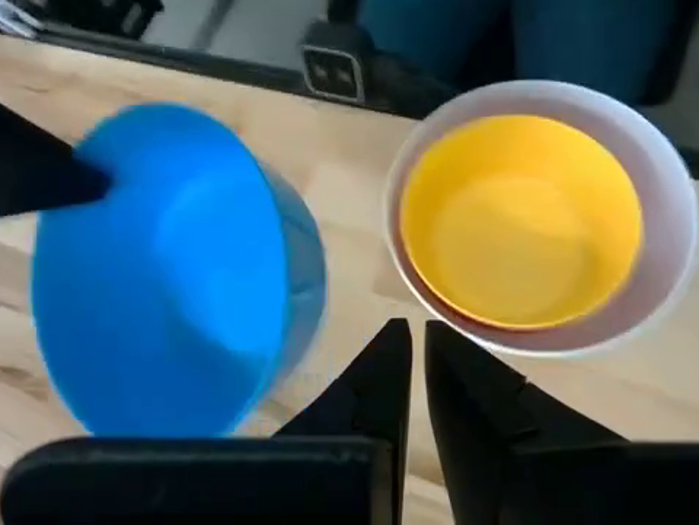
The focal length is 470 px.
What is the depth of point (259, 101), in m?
0.38
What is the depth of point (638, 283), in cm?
23.9
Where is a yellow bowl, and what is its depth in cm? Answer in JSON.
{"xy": [522, 218], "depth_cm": 29.0}
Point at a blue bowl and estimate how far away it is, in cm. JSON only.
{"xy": [178, 271], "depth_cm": 20.5}
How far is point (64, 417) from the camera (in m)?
0.31
